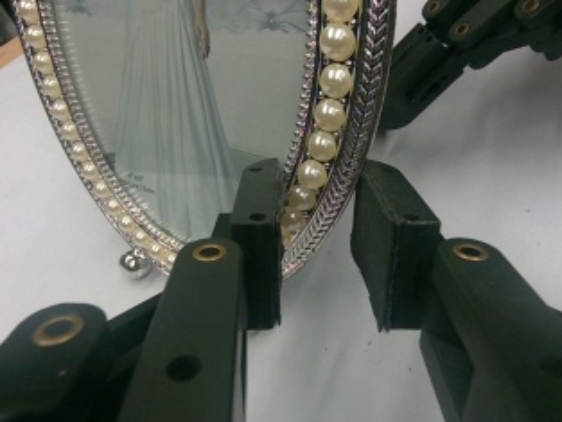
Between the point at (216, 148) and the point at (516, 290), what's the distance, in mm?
89mm
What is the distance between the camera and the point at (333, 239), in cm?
16cm
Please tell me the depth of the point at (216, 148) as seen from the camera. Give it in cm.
12cm
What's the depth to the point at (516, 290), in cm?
6cm
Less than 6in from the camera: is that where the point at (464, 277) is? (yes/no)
Yes
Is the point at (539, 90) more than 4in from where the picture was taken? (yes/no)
Yes
